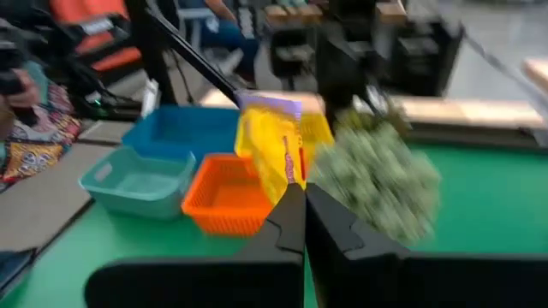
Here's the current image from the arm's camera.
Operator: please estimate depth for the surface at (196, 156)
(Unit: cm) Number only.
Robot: 43.2
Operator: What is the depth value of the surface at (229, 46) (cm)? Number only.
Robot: 216.6
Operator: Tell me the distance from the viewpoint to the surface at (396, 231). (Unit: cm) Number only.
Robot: 25.0
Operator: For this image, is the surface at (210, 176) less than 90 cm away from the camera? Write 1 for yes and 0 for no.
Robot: 1
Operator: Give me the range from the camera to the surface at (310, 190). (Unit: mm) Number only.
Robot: 97
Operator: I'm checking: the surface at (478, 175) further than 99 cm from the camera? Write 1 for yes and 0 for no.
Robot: 0
